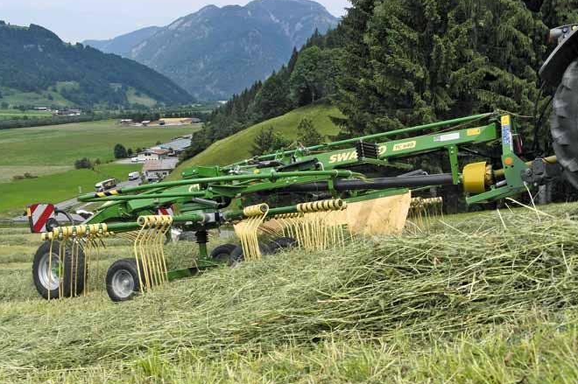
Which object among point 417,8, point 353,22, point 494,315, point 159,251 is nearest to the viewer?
point 494,315

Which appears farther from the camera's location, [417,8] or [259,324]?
[417,8]

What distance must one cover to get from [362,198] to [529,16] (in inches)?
642

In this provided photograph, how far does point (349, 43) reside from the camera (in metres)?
26.1

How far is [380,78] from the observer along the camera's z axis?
21.0m

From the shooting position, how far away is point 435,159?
725 inches

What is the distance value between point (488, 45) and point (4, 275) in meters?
18.6

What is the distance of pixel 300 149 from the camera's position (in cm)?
811

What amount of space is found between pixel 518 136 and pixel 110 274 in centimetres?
477

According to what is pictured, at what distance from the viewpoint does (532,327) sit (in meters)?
2.63

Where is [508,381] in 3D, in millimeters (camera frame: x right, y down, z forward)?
(821, 711, 2122)

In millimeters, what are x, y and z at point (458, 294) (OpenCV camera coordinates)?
(903, 546, 3029)

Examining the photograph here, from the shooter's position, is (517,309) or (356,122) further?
(356,122)

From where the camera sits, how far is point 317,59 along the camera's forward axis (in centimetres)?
6510

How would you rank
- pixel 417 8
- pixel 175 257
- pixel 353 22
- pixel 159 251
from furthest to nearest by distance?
1. pixel 353 22
2. pixel 417 8
3. pixel 175 257
4. pixel 159 251

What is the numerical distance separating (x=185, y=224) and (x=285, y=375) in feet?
14.5

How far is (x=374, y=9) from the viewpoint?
80.0 ft

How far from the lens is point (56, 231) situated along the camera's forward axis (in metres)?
6.69

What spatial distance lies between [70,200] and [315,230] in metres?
55.7

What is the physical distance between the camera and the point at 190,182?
6.24 metres

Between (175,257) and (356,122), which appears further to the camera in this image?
(356,122)

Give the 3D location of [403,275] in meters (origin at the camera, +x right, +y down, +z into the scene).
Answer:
(0.67, 0.49, 3.32)

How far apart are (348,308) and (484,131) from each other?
3.78 metres
